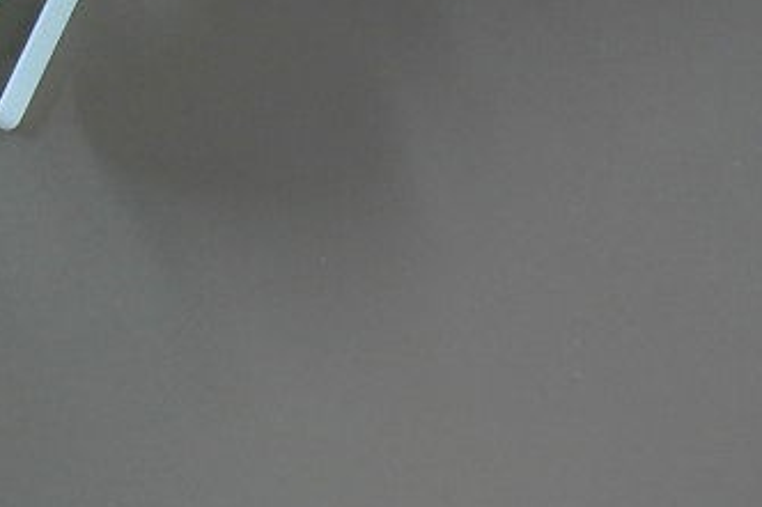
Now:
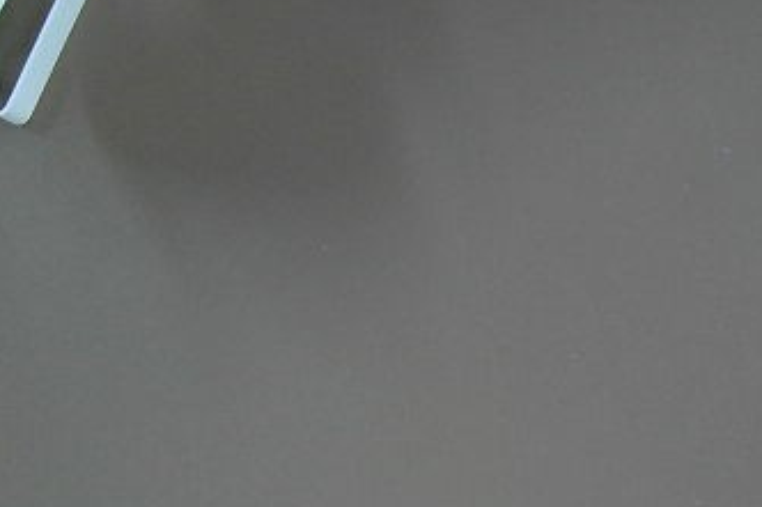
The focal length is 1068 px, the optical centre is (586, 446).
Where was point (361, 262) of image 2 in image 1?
[361, 275]
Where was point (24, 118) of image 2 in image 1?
[13, 122]
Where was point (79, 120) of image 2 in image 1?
[70, 126]
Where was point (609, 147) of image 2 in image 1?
[617, 160]
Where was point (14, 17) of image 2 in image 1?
[3, 19]
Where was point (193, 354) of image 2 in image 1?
[188, 368]
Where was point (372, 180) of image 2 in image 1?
[374, 190]
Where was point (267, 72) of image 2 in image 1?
[265, 78]
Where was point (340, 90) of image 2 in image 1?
[341, 98]
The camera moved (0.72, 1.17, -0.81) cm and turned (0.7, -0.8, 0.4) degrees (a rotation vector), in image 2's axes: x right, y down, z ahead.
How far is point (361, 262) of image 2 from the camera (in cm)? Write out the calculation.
Match in image 1: (361, 275)
Lens distortion: small
Without the rotation = (361, 275) rotated by (-0.7, 0.8, -0.4) degrees = (376, 290)
Shift in y = 290 − 262 = 28 px
Pixels from centre = 290 − 446 = -156 px
Depth = (focal length × move down − pixels from centre × move ahead) ÷ shift = (1068 × 1.17 − (-156) × (-0.81)) ÷ 28 = (1249.56 − 126.36) ÷ 28 = 1123.2 ÷ 28 = 40.1 cm
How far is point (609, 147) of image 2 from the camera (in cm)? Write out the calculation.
Match in image 1: (617, 160)
Lens distortion: small
Without the rotation = (617, 160) rotated by (-0.7, 0.8, -0.4) degrees = (630, 174)
Shift in y = 174 − 147 = 27 px
Pixels from centre = 174 − 446 = -272 px
Depth = (focal length × move down − pixels from centre × move ahead) ÷ shift = (1068 × 1.17 − (-272) × (-0.81)) ÷ 27 = (1249.56 − 220.32) ÷ 27 = 1029.24 ÷ 27 = 38.1 cm
